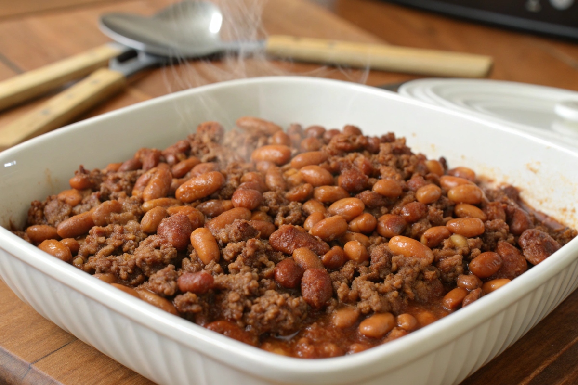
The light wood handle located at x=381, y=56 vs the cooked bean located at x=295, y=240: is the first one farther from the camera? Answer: Yes.
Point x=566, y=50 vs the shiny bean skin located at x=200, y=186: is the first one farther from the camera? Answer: Yes.
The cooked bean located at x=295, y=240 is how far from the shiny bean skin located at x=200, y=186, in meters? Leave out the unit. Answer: 0.039
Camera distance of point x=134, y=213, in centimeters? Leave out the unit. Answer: 25.1
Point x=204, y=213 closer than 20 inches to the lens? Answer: Yes.
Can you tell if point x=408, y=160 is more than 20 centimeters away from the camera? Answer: Yes.
